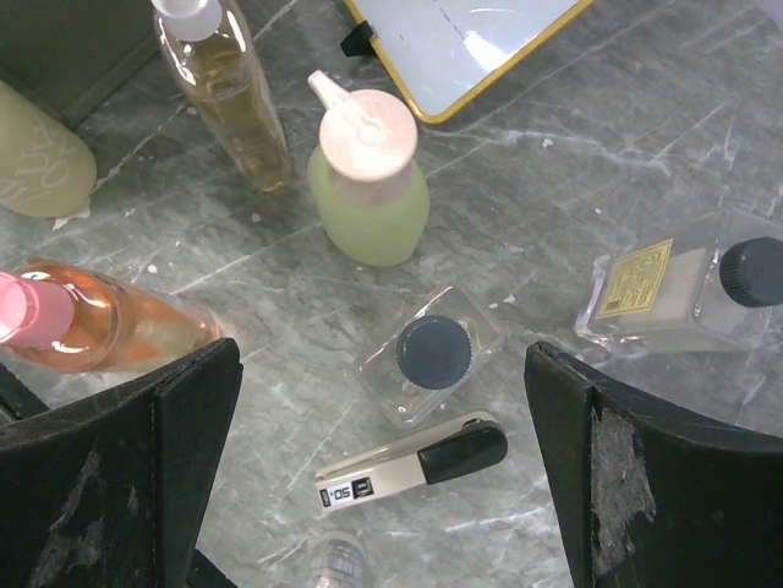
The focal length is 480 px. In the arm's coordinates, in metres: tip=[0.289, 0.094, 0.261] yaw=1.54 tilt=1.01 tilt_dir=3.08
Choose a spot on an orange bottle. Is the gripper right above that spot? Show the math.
Orange bottle: at (71, 319)
Where the gripper would land: (380, 350)
Gap right in the image ≈ -0.143 m
Gap up in the image ≈ 0.012 m
Image right, in the arm's axes = (cos(yaw), sin(yaw)) = (cos(1.54), sin(1.54)) = (0.031, 1.000)
Image up, in the arm's axes = (-sin(yaw), cos(yaw)) = (-1.000, 0.031)
Move = gap right · image right + gap up · image up = -0.143 · (0.031, 1.000) + 0.012 · (-1.000, 0.031) = (-0.016, -0.143) m
Goal = tip + move = (0.289, 0.094) + (-0.016, -0.143) = (0.273, -0.049) m
Distance to move = √((-0.016)² + (-0.143)²) = 0.144 m
Lined up (within 0.02 m)? 0.144 ≥ 0.02, so no
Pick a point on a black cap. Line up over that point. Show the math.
Black cap: at (751, 263)
Where the gripper would land: (380, 350)
Gap right in the image ≈ 0.187 m
Gap up in the image ≈ 0.043 m
Image right, in the arm's axes = (cos(yaw), sin(yaw)) = (cos(1.54), sin(1.54)) = (0.031, 1.000)
Image up, in the arm's axes = (-sin(yaw), cos(yaw)) = (-1.000, 0.031)
Move = gap right · image right + gap up · image up = 0.187 · (0.031, 1.000) + 0.043 · (-1.000, 0.031) = (-0.037, 0.188) m
Goal = tip + move = (0.289, 0.094) + (-0.037, 0.188) = (0.252, 0.282) m
Distance to move = √((-0.037)² + 0.188²) = 0.192 m
Lined up already (within 0.02 m)? 0.192 ≥ 0.02, so no
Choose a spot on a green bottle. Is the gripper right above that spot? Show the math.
Green bottle: at (368, 184)
Where the gripper would land: (380, 350)
Gap right in the image ≈ -0.009 m
Gap up in the image ≈ 0.080 m
Image right, in the arm's axes = (cos(yaw), sin(yaw)) = (cos(1.54), sin(1.54)) = (0.031, 1.000)
Image up, in the arm's axes = (-sin(yaw), cos(yaw)) = (-1.000, 0.031)
Move = gap right · image right + gap up · image up = -0.009 · (0.031, 1.000) + 0.080 · (-1.000, 0.031) = (-0.080, -0.007) m
Goal = tip + move = (0.289, 0.094) + (-0.080, -0.007) = (0.209, 0.087) m
Distance to move = √((-0.080)² + (-0.007)²) = 0.080 m
Lined up (within 0.02 m)? 0.080 ≥ 0.02, so no
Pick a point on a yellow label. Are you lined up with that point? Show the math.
Yellow label: at (638, 272)
Where the gripper would land: (380, 350)
Gap right in the image ≈ 0.176 m
Gap up in the image ≈ 0.053 m
Image right, in the arm's axes = (cos(yaw), sin(yaw)) = (cos(1.54), sin(1.54)) = (0.031, 1.000)
Image up, in the arm's axes = (-sin(yaw), cos(yaw)) = (-1.000, 0.031)
Move = gap right · image right + gap up · image up = 0.176 · (0.031, 1.000) + 0.053 · (-1.000, 0.031) = (-0.048, 0.178) m
Goal = tip + move = (0.289, 0.094) + (-0.048, 0.178) = (0.241, 0.272) m
Distance to move = √((-0.048)² + 0.178²) = 0.184 m
Lined up (within 0.02 m)? 0.184 ≥ 0.02, so no
